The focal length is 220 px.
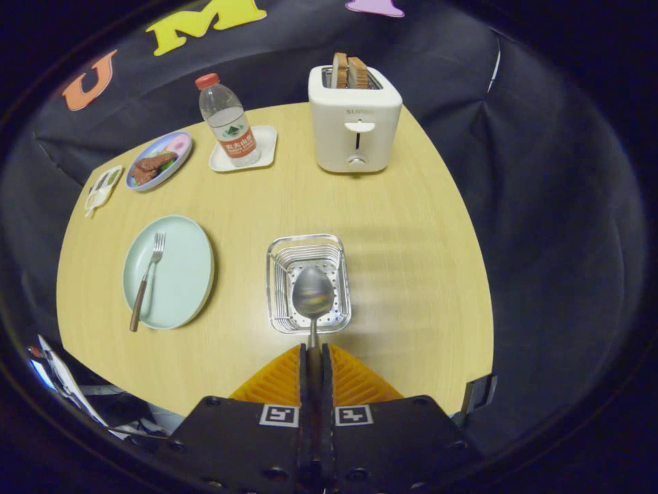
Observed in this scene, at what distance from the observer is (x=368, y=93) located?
8.22 inches

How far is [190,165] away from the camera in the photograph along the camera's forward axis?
1.271 feet

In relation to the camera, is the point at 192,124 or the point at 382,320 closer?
the point at 382,320

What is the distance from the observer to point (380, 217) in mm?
330

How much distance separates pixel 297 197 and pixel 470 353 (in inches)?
15.67

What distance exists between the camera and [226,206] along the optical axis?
346mm

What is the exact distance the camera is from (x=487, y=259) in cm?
65.6

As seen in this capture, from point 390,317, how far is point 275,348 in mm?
162

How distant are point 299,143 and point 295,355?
420 millimetres

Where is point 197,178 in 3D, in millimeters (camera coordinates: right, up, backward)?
(-265, 164, -372)

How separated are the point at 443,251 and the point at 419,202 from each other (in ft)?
0.332

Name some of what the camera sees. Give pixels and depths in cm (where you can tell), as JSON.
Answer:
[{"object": "wooden table", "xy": [406, 232], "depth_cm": 31.9}, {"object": "wire cutlery holder", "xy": [281, 285]}, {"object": "small white tray", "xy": [264, 145], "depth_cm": 38.9}, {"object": "pale green plate", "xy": [168, 272], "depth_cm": 29.1}, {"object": "white toaster", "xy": [354, 123], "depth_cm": 23.6}, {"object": "water bottle", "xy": [226, 122]}]

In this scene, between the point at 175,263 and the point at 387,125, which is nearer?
the point at 387,125

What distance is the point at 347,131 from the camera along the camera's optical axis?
9.88 inches

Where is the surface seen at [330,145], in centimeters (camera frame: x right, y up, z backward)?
(0.3, 16.7, -28.5)

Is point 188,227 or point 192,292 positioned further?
point 188,227

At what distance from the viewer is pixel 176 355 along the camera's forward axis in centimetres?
24.2

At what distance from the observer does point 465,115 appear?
0.477 meters
